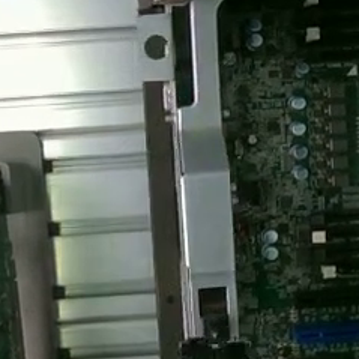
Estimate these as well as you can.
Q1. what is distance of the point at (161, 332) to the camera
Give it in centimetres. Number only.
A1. 35.5

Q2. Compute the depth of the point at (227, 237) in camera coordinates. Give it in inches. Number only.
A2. 8.0

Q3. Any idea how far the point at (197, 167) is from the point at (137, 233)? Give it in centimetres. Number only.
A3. 17.3

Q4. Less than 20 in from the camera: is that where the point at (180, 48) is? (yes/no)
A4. yes

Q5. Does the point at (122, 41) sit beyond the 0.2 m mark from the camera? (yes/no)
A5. yes

